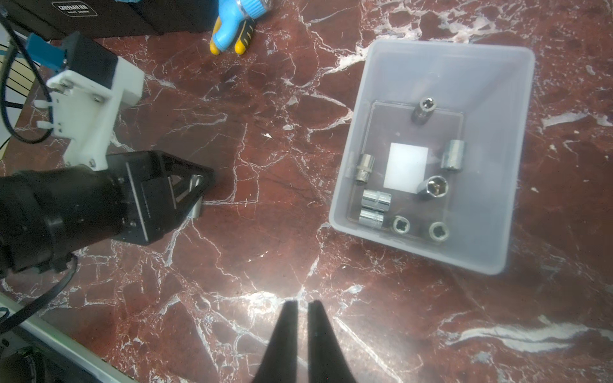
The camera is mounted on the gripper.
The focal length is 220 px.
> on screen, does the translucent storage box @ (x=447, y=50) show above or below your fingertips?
Above.
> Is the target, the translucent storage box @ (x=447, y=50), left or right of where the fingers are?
Right.
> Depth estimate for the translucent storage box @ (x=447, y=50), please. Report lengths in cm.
16.1 centimetres.
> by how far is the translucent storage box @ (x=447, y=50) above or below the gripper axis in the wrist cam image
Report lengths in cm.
Up by 10.2 centimetres.
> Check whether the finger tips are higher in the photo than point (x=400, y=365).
Yes.
